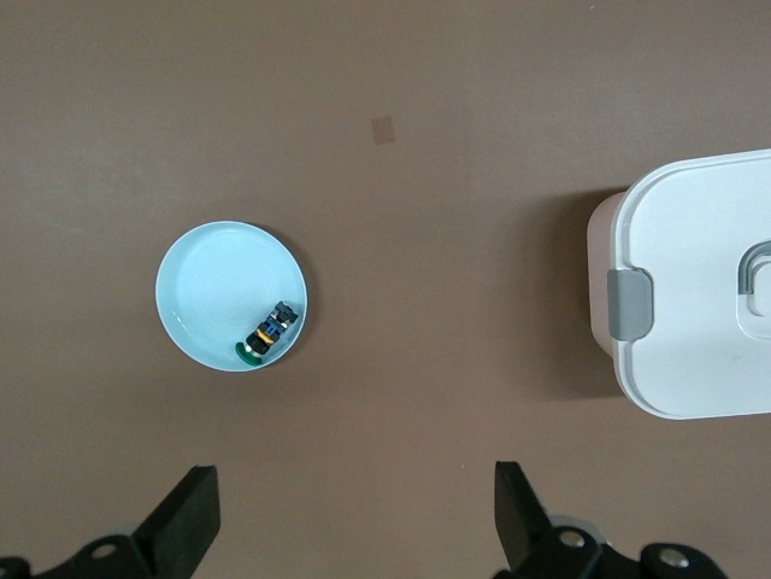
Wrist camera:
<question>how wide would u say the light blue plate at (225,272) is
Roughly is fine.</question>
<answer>~18 cm</answer>
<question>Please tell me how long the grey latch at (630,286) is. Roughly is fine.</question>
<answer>~6 cm</answer>
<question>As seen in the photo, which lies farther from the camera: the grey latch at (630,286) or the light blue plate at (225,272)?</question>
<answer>the light blue plate</answer>
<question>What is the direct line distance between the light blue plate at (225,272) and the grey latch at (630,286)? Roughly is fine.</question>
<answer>~44 cm</answer>
